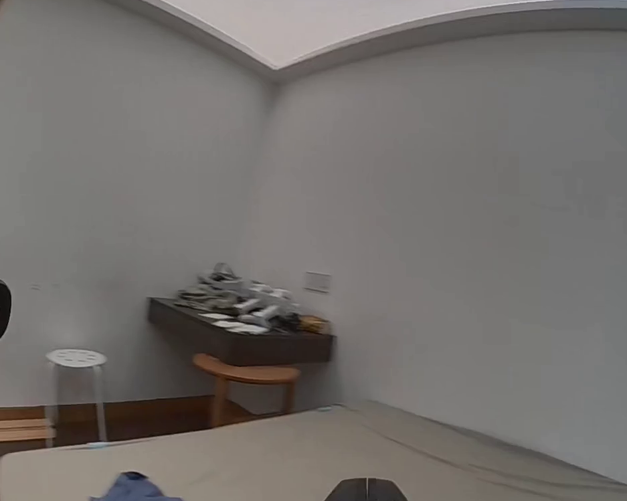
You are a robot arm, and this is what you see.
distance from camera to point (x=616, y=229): 1.1 m.
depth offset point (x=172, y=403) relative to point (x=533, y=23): 0.8 m.
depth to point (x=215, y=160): 2.4 m.
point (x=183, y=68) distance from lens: 2.1 m.
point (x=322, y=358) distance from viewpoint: 1.8 m.
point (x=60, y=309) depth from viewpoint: 1.8 m.
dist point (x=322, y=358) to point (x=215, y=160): 1.4 m.
